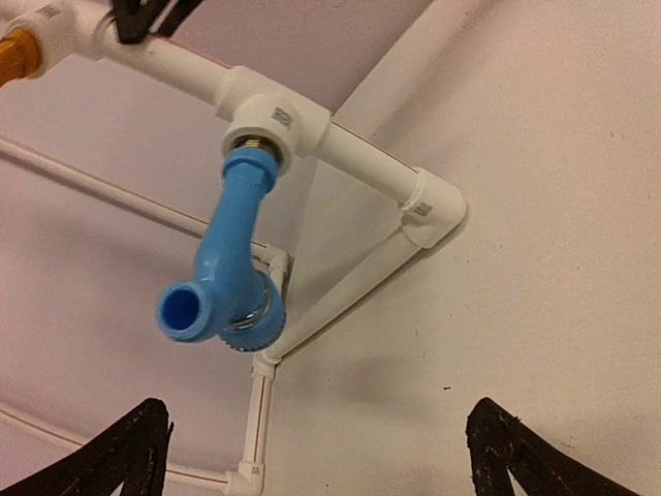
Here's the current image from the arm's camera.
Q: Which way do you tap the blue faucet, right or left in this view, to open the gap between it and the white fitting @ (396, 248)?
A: Left
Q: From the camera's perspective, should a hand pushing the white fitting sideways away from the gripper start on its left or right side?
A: Left
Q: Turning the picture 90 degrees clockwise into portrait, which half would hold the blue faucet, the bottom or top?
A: Top
